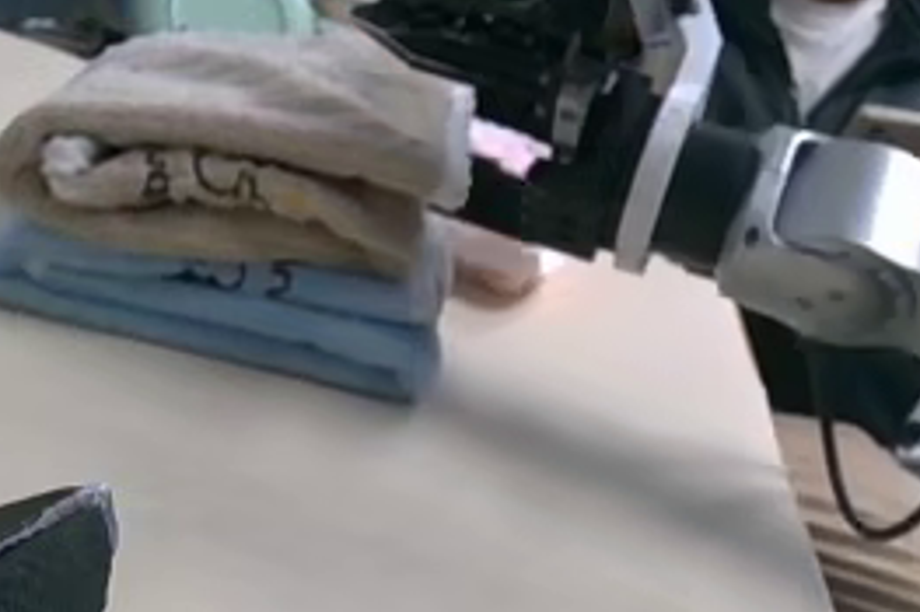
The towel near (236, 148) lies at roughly 0.460 m from the camera.
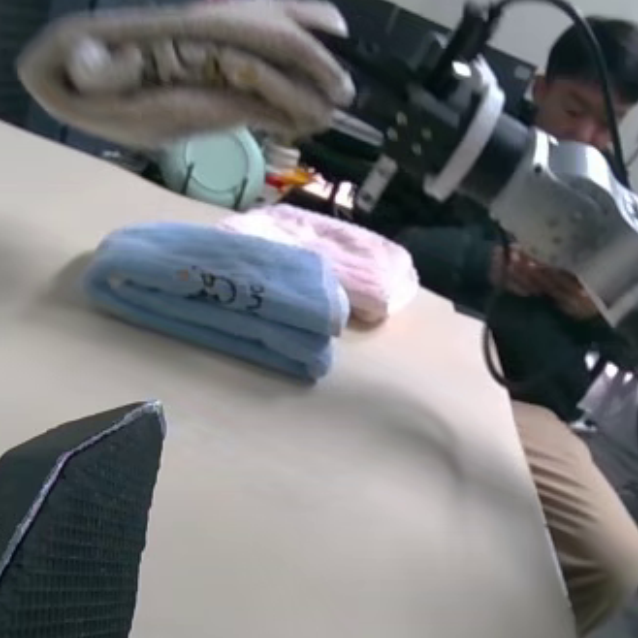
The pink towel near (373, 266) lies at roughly 0.648 m from the camera.
